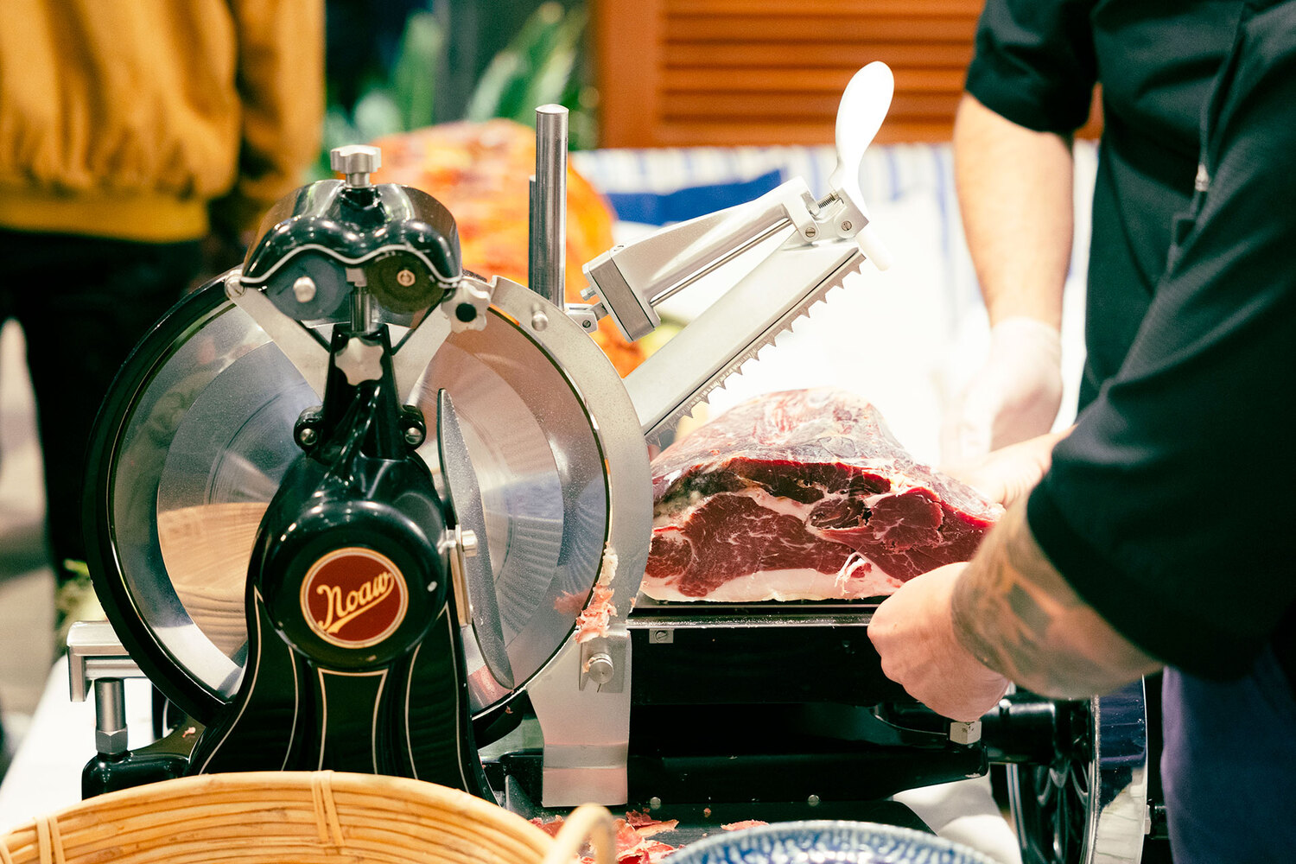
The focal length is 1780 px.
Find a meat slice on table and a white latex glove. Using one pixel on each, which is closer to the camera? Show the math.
Meat slice on table: pixel (801, 505), depth: about 116.9 cm
White latex glove: pixel (1006, 393), depth: about 144.9 cm
Compare the depths: 116.9 < 144.9
Closer: meat slice on table
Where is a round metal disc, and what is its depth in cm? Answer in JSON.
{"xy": [241, 452], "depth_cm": 102.0}
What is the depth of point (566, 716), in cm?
108.9
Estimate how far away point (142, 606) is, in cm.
102.2
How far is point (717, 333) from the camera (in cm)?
112.3
